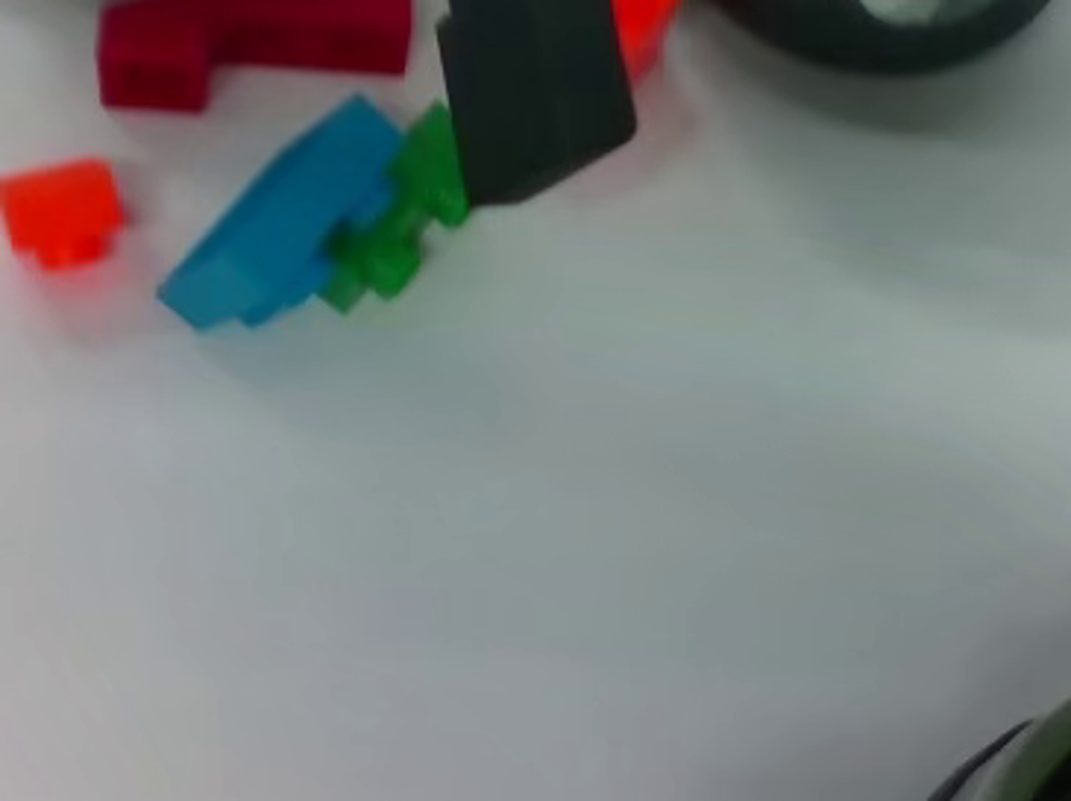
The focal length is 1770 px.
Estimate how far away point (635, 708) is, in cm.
24.3
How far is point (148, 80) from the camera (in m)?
0.27
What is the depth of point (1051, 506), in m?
0.27
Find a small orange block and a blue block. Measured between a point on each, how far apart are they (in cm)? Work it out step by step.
Small orange block: pixel (66, 215), depth ≈ 24.9 cm
Blue block: pixel (259, 262), depth ≈ 23.7 cm
Offset across the image ≈ 3.0 cm
Depth offset = 24.9 - 23.7 = 1.2 cm
Straight-line distance = √(offset across the image² + depth offset²) = √(3.0² + 1.2²) = 3.2 cm
